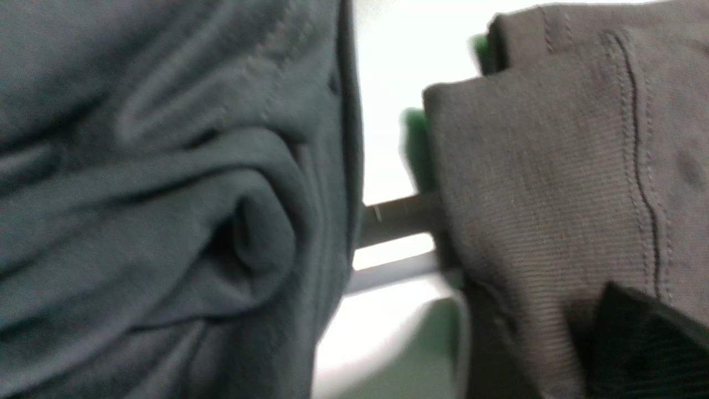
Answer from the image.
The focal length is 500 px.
Operator: What depth would a depth sensor at the camera report for the stitched hem near (554, 166)?
Robot: approx. 11.0 centimetres
Operator: Please report the distance between the lens and the spot at pixel (102, 257).
Robot: approx. 6.9 centimetres
Operator: Which is further into the scene, the spot at pixel (405, 333) or the spot at pixel (218, 320)?
Robot: the spot at pixel (405, 333)
Operator: Checking: how far is the spot at pixel (518, 324) from my camera right now?
Robot: approx. 10.2 centimetres
Operator: How far into the scene is the spot at pixel (549, 102), counting from the camera?
Robot: approx. 11.5 centimetres
Operator: Can you tell how far the spot at pixel (211, 305) is from the camera?
Robot: approx. 8.8 centimetres
Operator: If you stretched a string from the stitched hem near (554, 166) straight to the spot at pixel (218, 320), how long would it be?
Robot: approx. 7.7 centimetres
Operator: Please report the distance between the lens and the spot at pixel (658, 182).
Robot: approx. 11.1 centimetres
